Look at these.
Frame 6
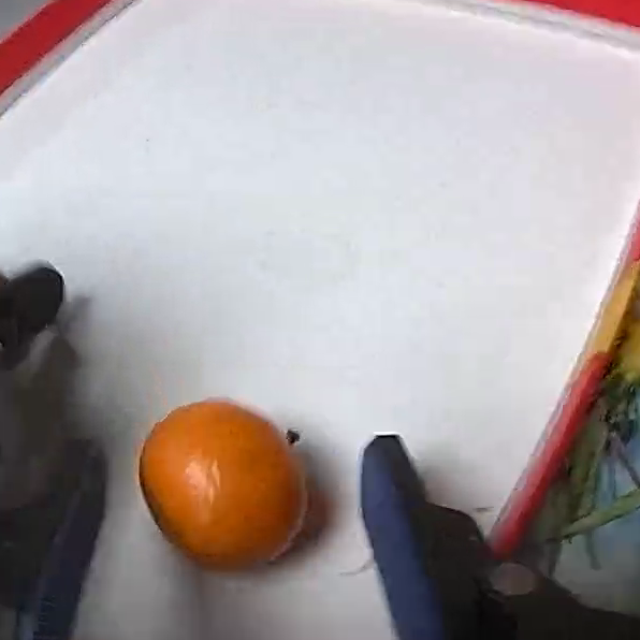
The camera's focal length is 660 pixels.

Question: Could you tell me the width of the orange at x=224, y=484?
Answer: 3.1 centimeters

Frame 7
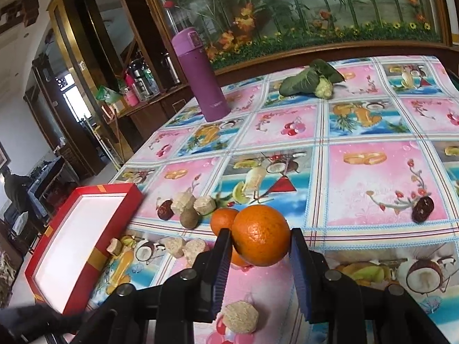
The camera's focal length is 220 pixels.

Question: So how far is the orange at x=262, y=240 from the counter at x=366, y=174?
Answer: 16.3 centimeters

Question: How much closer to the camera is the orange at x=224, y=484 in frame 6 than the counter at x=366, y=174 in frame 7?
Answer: 10.1 centimeters

